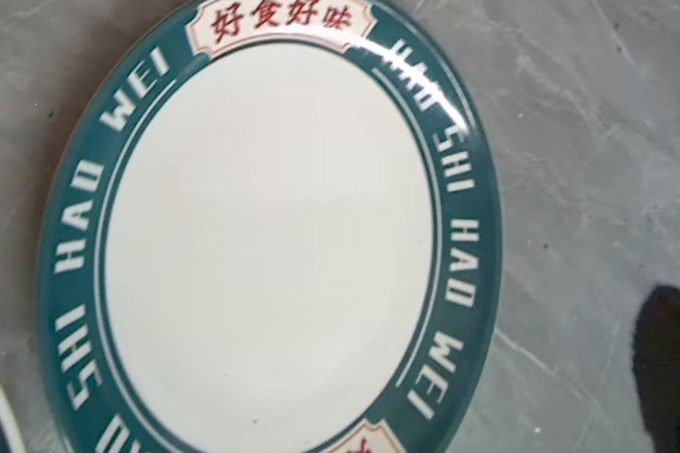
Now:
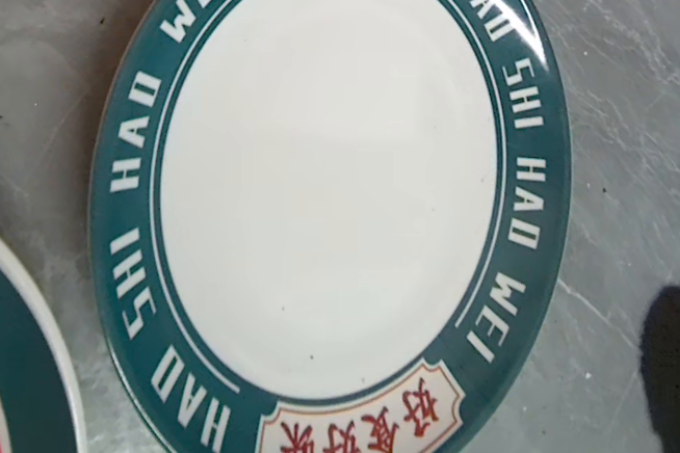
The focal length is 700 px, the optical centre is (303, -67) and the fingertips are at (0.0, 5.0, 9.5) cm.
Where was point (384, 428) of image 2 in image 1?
out of view
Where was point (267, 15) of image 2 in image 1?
[203, 100]
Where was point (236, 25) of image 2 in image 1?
[174, 111]
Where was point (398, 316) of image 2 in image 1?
[339, 377]
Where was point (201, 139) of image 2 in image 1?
[144, 218]
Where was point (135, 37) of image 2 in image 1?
[78, 129]
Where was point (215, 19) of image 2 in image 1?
[154, 107]
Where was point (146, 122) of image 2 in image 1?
[89, 206]
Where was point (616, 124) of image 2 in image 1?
[554, 181]
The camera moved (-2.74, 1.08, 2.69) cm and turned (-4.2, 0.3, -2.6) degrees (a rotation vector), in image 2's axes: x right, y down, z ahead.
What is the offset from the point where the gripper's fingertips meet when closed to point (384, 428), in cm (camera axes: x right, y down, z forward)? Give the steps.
Match in image 1: out of view, so can't triangulate
Estimated depth ~ 22.6 cm
Right of the camera ~ 2.6 cm
Down from the camera ~ 15.0 cm
From the fingertips = (right, down, depth) - fingertips = (2.6, 15.0, 22.6) - (0.0, 5.0, 9.5) = (2.6, 10.0, 13.1) cm
Would the fingertips close on that exact spot? no
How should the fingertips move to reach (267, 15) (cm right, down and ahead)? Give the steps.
Match in image 1: (203, 100)
Lens distortion: small
Corrected for the turn = (203, 100) rotated by (4.2, -0.3, 2.6) degrees = (194, 42)
Shift in x = 194 - 267 = -73 px
Pixels from centre = 194 - 303 = -109 px
Depth = (focal length * move right - pixels from centre * move ahead) / shift = (700 * (-2.74) - (-109) * 2.69) / (-73) = (-1918 - (-293.21)) / (-73) = -1624.79 / (-73) = 22.3 cm
Right of the camera ~ -1.1 cm
Down from the camera ~ 2.4 cm
From the fingertips = (right, down, depth) - fingertips = (-1.1, 2.4, 22.3) - (0.0, 5.0, 9.5) = (-1.1, -2.6, 12.8) cm
Would the fingertips close on that exact spot? no
